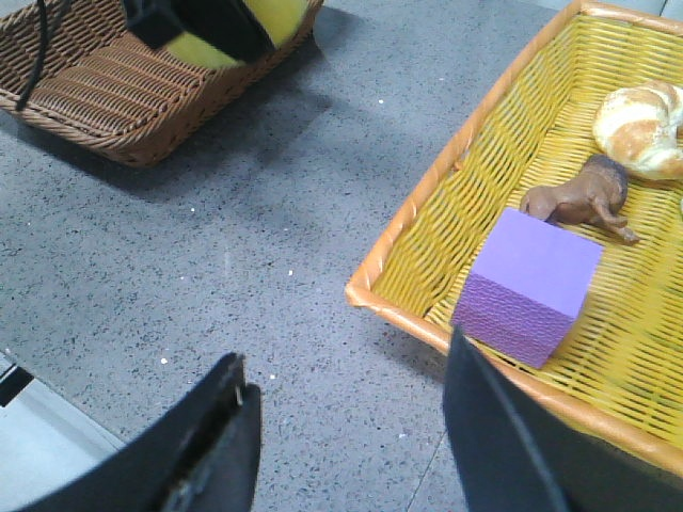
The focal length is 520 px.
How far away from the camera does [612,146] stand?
0.418 metres

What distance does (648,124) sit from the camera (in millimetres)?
402

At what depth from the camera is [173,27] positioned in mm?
264

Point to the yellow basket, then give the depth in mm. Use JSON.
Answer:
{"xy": [427, 245], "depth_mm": 345}

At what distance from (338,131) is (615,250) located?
0.832 feet

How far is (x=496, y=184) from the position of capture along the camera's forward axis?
411 mm

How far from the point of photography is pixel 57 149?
0.486 metres

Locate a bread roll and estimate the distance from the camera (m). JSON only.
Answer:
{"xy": [640, 128], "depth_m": 0.403}

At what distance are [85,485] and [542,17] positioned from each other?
68.0cm

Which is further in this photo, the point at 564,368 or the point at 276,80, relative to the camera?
the point at 276,80

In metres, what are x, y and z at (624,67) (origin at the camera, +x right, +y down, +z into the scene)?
(0.258, -0.158, 0.476)

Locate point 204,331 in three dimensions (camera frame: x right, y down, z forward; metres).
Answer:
(-0.092, 0.060, 0.361)

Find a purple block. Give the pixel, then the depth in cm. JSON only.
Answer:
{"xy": [528, 282], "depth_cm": 29.0}

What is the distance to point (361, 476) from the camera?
0.299 meters

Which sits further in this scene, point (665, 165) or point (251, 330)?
point (665, 165)

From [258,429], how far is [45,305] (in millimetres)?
321

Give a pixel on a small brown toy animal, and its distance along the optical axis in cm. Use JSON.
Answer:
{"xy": [582, 196], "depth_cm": 38.3}

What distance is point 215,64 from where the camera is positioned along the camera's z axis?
347 mm

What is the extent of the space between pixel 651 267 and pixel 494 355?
0.144 meters

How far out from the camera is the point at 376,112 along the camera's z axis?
1.681 feet

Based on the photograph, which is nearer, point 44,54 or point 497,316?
point 497,316
